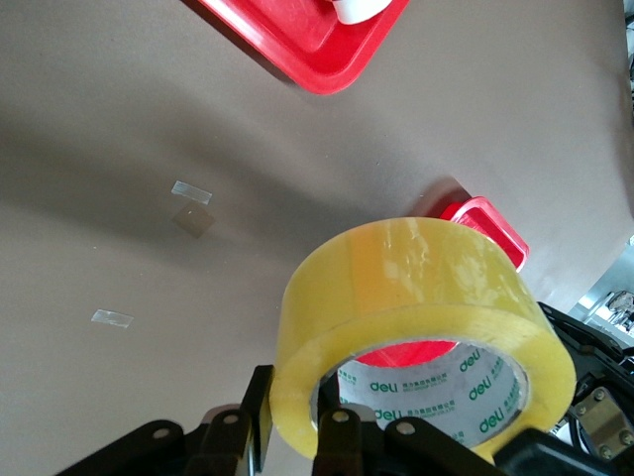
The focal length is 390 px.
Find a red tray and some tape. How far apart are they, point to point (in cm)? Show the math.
Red tray: at (322, 54), depth ~ 28.9 cm
Tape: at (388, 283), depth ~ 12.2 cm
Difference across the image ~ 15.7 cm
Depth difference = 28.9 - 12.2 = 16.7 cm
Total distance = sqrt(difference across the image**2 + depth difference**2) = sqrt(15.7**2 + 16.7**2) = 22.9 cm
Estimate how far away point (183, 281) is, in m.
0.347
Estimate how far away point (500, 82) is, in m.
0.418
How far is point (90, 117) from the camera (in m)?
0.242
